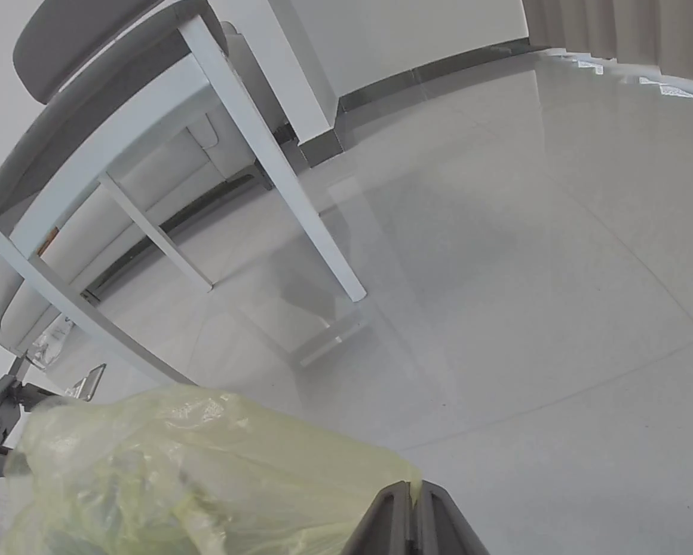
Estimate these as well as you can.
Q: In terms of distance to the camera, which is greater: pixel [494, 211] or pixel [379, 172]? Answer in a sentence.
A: My answer is pixel [379, 172].
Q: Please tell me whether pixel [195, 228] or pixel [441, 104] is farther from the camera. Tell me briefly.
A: Farther: pixel [195, 228]
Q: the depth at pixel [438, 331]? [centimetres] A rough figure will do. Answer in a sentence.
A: It's roughly 38 cm from the lens.
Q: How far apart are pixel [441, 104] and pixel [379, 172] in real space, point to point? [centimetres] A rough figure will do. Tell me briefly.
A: Around 54 cm, point to point.
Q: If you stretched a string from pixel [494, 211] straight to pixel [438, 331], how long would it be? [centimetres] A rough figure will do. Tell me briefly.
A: About 26 cm apart.
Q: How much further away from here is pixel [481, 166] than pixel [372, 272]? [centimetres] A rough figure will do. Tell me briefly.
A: Something like 10 cm.
